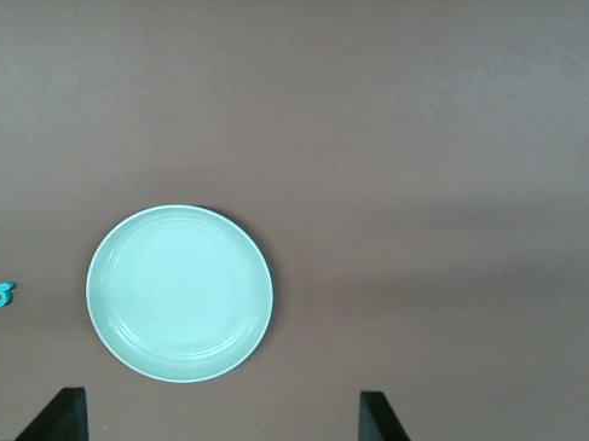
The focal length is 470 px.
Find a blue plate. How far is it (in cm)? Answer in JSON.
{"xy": [178, 283], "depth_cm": 51.6}
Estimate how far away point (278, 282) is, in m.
0.519
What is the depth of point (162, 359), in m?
0.528
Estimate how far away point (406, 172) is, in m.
0.494
